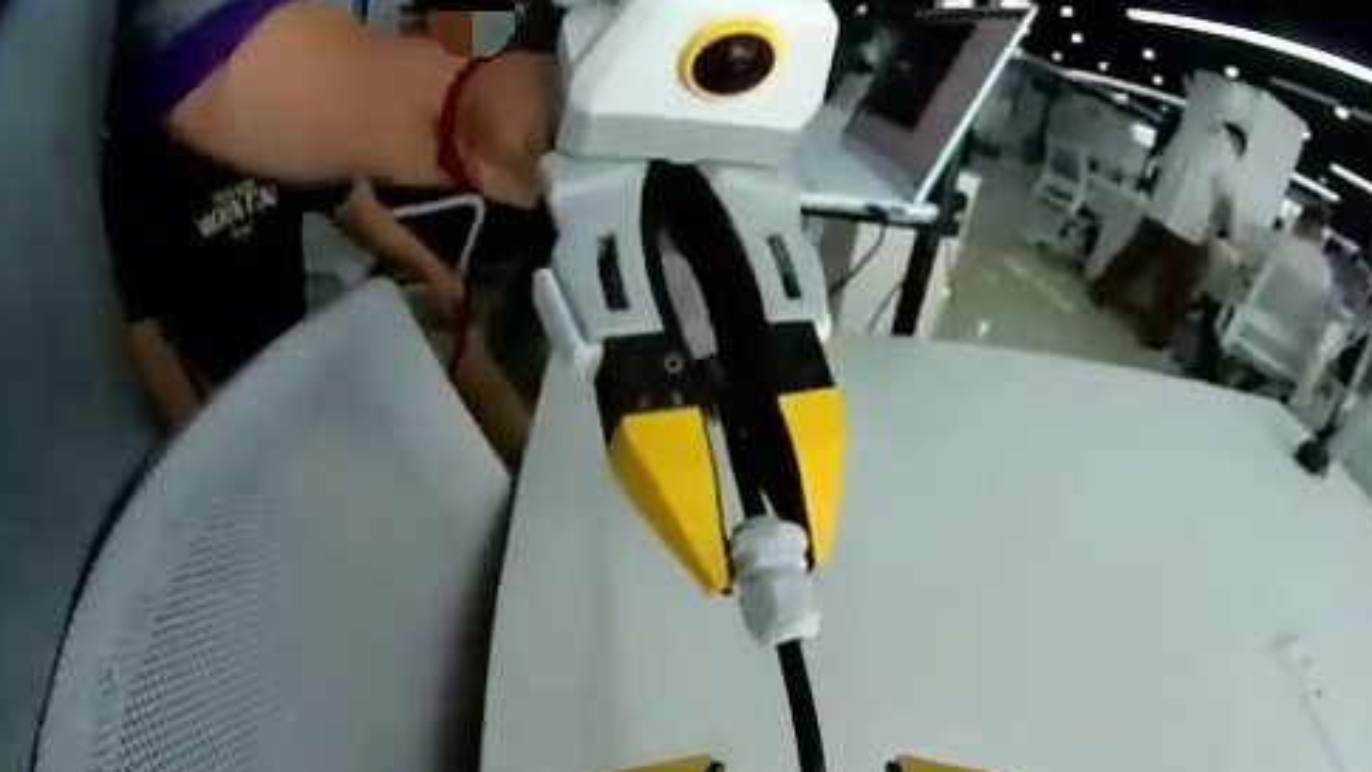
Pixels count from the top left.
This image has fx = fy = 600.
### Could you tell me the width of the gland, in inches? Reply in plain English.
The real-world width of the gland is close to 0.7 inches.

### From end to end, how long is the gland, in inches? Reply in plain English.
The overall length of the gland works out to 1.2 inches.

